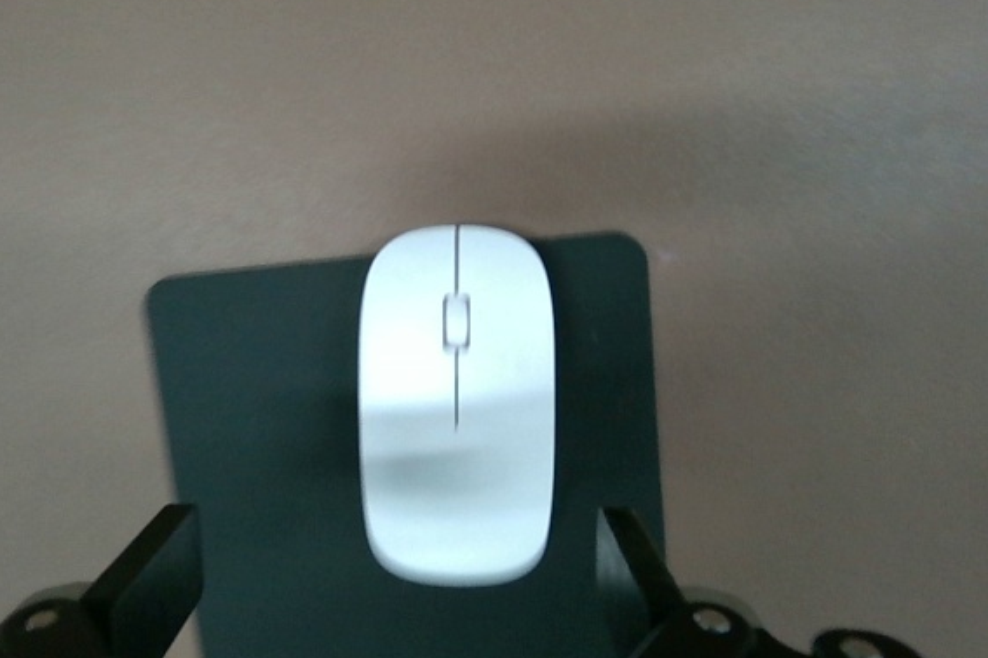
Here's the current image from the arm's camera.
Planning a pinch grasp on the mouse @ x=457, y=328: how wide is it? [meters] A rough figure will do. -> about 0.06 m
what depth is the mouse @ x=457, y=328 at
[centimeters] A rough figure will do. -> about 19 cm
